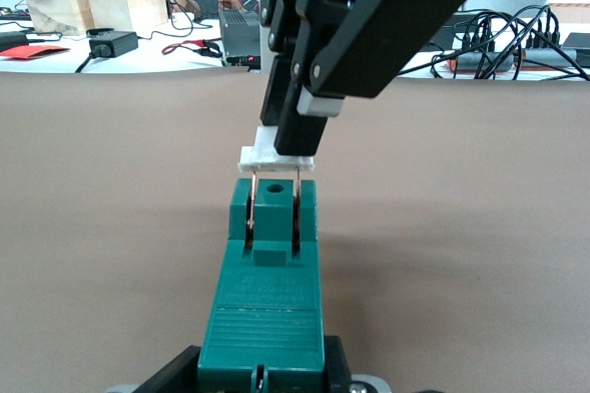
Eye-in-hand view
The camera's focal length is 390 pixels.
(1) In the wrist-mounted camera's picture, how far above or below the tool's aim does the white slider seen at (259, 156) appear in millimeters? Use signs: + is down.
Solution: -87
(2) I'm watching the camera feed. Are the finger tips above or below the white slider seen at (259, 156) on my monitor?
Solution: below
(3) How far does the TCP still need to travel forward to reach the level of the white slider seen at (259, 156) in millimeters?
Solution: 38
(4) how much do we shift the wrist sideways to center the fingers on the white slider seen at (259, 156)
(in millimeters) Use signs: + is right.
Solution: -3
